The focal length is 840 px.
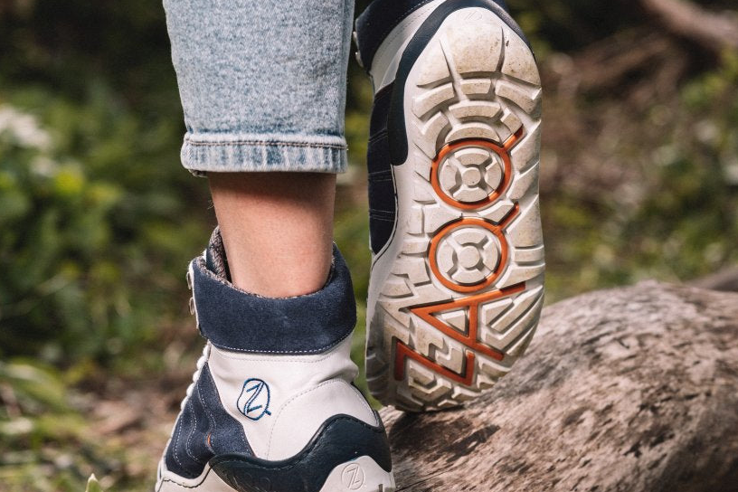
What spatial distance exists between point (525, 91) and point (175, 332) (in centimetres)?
249

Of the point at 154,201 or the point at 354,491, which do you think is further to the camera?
the point at 154,201

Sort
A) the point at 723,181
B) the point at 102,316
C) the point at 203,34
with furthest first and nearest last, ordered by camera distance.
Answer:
the point at 723,181 > the point at 102,316 > the point at 203,34

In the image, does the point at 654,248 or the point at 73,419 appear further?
the point at 654,248

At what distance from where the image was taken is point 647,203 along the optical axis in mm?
3841

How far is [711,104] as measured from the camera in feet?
13.7

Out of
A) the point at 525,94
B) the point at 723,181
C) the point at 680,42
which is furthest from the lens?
the point at 680,42

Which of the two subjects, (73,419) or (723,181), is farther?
(723,181)

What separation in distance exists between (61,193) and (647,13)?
347 centimetres

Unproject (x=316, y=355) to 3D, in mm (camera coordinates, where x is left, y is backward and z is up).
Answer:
(63, -997, -130)

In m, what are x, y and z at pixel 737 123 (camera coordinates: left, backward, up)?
(-1.73, -3.93, 0.58)

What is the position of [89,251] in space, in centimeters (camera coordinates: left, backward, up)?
(110, -331, -2)

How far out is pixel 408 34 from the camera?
1141 mm

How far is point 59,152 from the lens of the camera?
3795mm

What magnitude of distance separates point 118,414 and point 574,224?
2.29 m

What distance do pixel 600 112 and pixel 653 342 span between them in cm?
378

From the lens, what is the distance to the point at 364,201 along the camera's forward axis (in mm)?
4031

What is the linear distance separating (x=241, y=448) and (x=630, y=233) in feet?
10.3

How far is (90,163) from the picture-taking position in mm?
3852

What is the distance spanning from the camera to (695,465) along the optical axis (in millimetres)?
1407

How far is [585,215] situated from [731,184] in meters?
0.67

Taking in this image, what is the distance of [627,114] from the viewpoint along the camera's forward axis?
4.87 meters

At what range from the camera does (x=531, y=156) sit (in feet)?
3.83
